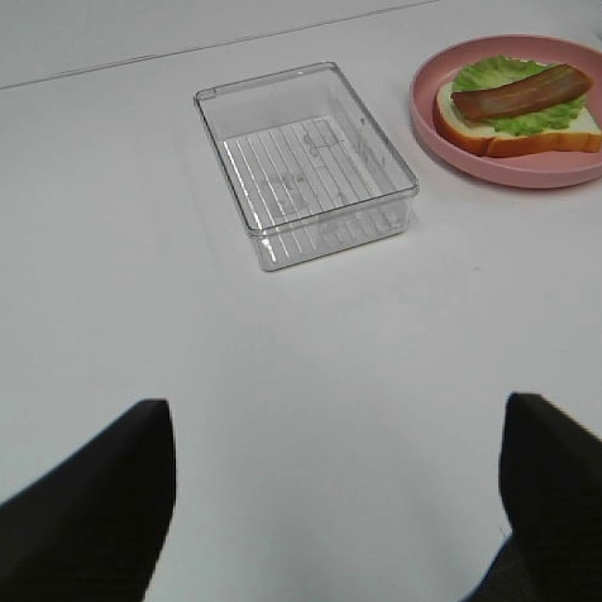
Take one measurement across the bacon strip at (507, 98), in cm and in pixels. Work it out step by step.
Physical size ≈ 12.3 cm
Edges: (460, 111), (587, 77)
Apparent size = √((587 − 460)² + (111 − 77)²) = 131 px
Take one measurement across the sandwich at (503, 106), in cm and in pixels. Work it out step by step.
Physical size ≈ 13.4 cm
Edges: (434, 111), (586, 101)
Apparent size = √((586 − 434)² + (111 − 101)²) = 152 px
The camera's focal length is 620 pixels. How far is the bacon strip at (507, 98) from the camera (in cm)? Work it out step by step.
Depth = focal length × physical size ÷ apparent size = 620 × 12.3 ÷ 131 = 58.2 cm
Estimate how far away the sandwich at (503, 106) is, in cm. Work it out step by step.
Depth = focal length × physical size ÷ apparent size = 620 × 13.4 ÷ 152 = 54.7 cm
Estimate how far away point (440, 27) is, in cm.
70.9
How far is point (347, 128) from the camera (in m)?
0.58
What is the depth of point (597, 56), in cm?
59.7
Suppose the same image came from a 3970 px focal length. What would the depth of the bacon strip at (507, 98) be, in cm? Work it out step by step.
Depth = focal length × physical size ÷ apparent size = 3970 × 12.3 ÷ 131 = 372.8 cm
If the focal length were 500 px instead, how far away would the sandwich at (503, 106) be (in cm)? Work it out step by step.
Depth = focal length × physical size ÷ apparent size = 500 × 13.4 ÷ 152 = 44.1 cm
